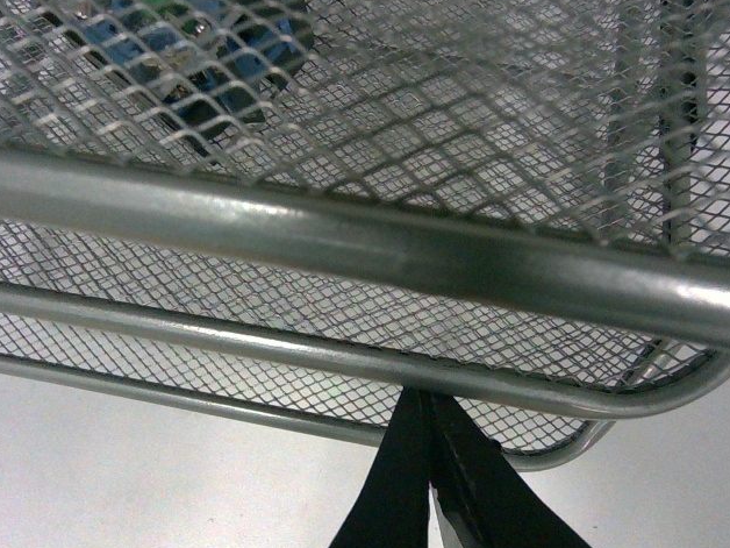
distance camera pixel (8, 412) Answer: 19.4 centimeters.
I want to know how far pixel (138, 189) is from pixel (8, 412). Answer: 17.9 centimeters.
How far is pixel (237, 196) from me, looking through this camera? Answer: 7.5 centimeters.
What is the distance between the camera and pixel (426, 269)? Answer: 7.4 centimeters.
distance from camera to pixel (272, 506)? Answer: 17.9 centimeters.
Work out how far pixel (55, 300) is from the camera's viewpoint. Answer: 9.4 centimeters.
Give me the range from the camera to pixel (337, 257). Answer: 7.5 centimeters.
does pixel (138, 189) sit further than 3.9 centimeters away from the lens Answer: Yes.
